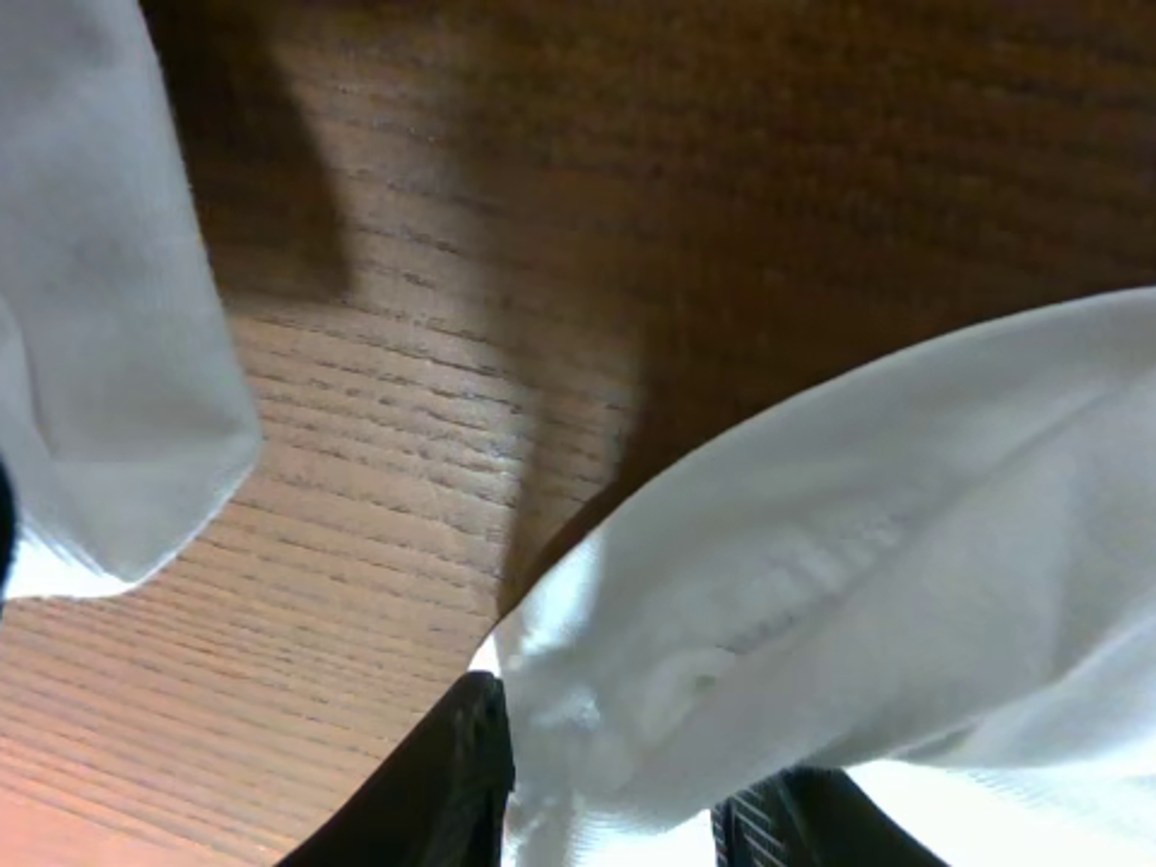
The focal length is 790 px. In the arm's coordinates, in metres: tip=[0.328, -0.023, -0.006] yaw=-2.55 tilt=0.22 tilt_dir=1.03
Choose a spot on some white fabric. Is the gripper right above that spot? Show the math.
White fabric: at (8, 184)
Going straight down, the gripper lands at: (596, 710)
Error right in the image ≈ -0.046 m
Error up in the image ≈ 0.063 m
Image right, in the arm's axes = (cos(yaw), sin(yaw)) = (cos(-2.55), sin(-2.55)) = (-0.830, -0.558)
Image up, in the arm's axes = (-sin(yaw), cos(yaw)) = (0.558, -0.830)
Move = error right × image right + error up × image up = -0.046 × (-0.830, -0.558) + 0.063 × (0.558, -0.830) = (0.073, -0.027) m
Goal = tip + move = (0.328, -0.023) + (0.073, -0.027) = (0.401, -0.050) m
Length of the move = √(0.073² + (-0.027)²) = 0.078 m
Lined up (within 0.02 m)? 0.078 ≥ 0.02, so no
